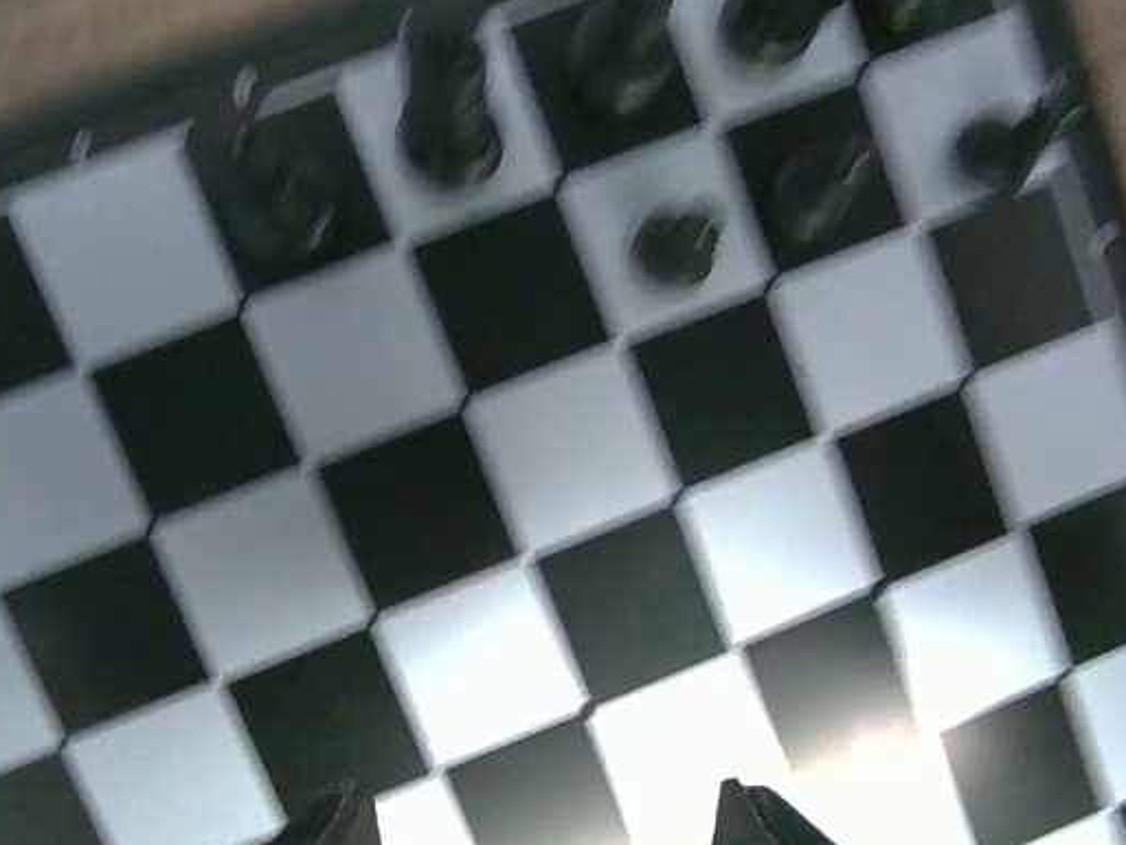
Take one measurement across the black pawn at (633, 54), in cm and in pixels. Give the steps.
Physical span ≈ 1.9 cm
Edge pixels: (569, 54), (674, 54)
Apparent span = 674 − 569 = 105 px
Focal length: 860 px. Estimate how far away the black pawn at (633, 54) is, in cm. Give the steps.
Depth = focal length × physical span / apparent span = 860 × 1.9 / 105 = 15.6 cm
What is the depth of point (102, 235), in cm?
15.6
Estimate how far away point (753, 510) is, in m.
0.169
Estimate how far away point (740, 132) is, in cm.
16.3
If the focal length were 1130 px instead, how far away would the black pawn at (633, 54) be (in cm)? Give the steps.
Depth = focal length × physical span / apparent span = 1130 × 1.9 / 105 = 20.4 cm
